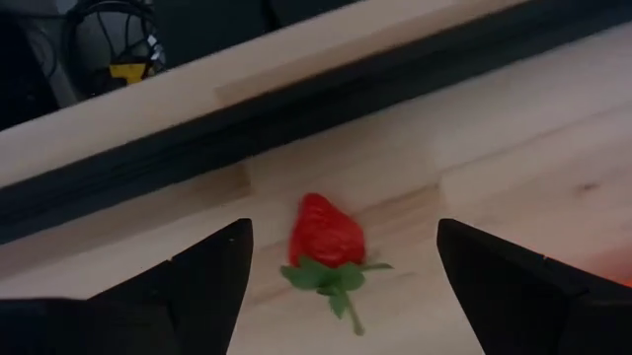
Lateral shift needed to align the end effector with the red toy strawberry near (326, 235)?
Roughly 7 millimetres to the left.
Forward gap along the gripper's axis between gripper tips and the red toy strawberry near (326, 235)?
Around 6 millimetres to go.
